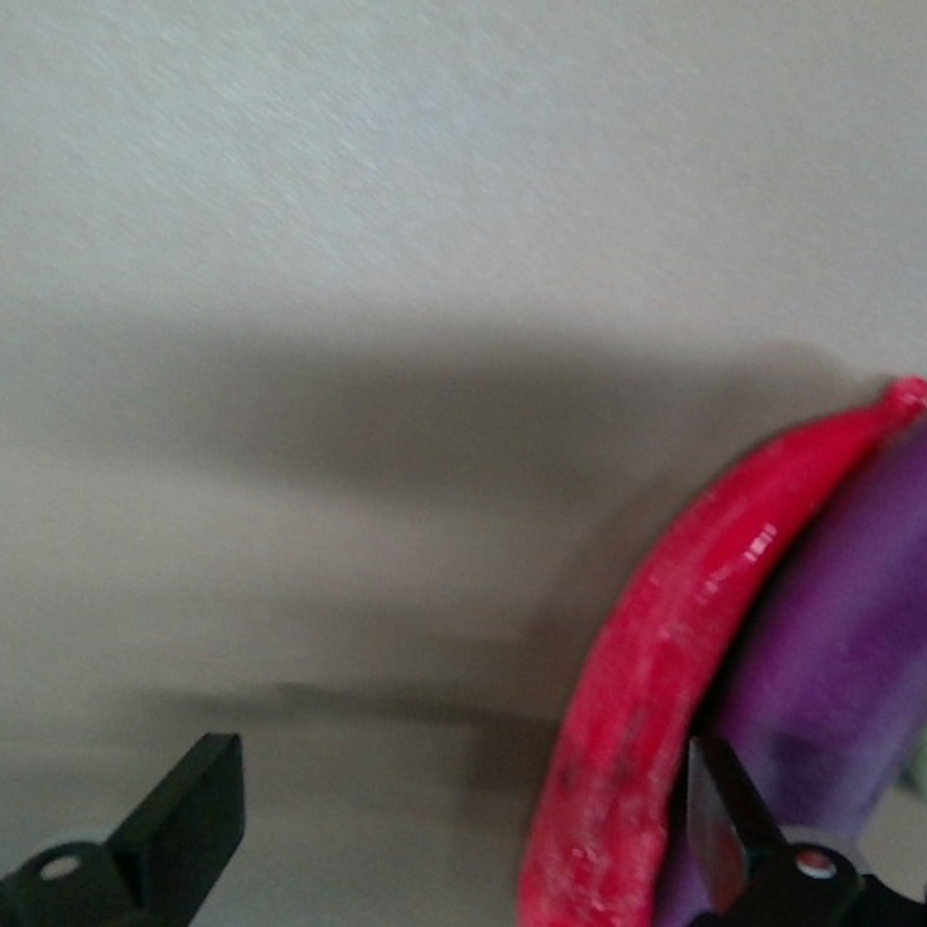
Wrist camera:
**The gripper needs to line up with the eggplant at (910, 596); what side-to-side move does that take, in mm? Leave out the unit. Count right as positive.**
+82

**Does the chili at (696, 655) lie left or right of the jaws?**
right

